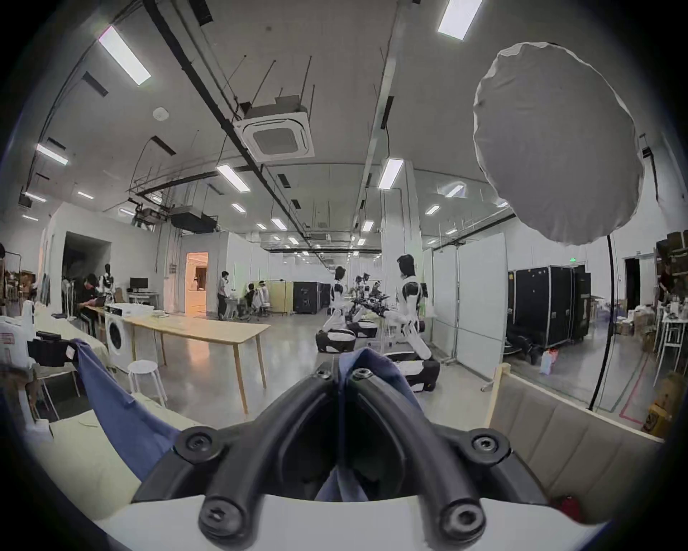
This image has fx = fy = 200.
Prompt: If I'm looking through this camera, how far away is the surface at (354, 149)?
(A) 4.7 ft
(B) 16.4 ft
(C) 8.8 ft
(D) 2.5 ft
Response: B

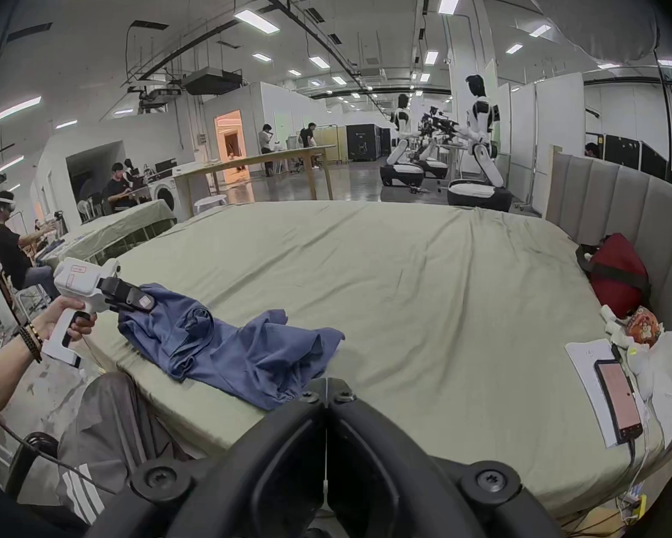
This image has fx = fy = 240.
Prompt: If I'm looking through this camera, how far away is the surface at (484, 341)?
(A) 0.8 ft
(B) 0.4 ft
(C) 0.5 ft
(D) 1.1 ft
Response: D

